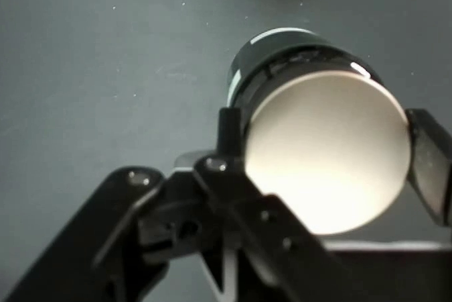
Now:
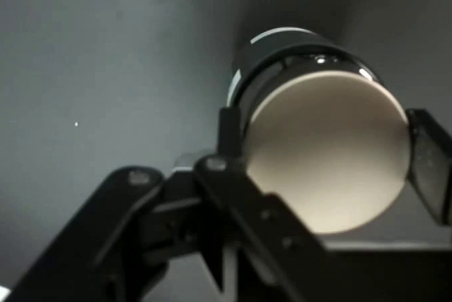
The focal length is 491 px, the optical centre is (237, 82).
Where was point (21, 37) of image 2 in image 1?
[28, 200]
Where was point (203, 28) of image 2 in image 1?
hidden
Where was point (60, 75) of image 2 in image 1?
[53, 214]
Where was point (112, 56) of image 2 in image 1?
[79, 200]
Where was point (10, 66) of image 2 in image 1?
[25, 215]
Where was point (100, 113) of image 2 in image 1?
hidden
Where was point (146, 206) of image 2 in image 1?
on the gripper
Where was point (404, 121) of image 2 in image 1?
on the gripper
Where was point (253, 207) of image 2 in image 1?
on the gripper
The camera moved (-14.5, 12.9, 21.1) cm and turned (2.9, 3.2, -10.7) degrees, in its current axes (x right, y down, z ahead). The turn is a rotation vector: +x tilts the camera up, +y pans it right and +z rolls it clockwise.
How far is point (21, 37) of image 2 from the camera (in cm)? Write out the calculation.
In image 1: (28, 200)
Lens distortion: small
Corrected for the turn = (28, 200) rotated by (-2.9, -3.2, 10.7) degrees = (-29, 185)
Shift in y = 185 − 37 = 148 px
Pixels from centre = 185 − 82 = 103 px
Depth = (focal length × move down − pixels from centre × move ahead) / shift = (491 × 12.9 − 103 × 21.1) / 148 = (6333.9 − 2173.3) / 148 = 4160.6 / 148 = 28.1 cm
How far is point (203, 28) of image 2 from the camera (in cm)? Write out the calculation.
In image 1: hidden, so can't triangulate
Depth by eye ≈ 29.1 cm
